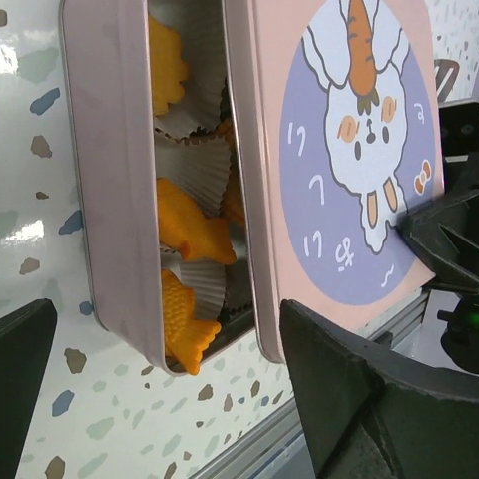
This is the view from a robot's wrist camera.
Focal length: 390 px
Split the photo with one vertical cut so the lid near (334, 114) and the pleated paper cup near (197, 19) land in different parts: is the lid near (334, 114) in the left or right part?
right

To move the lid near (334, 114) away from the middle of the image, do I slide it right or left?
right

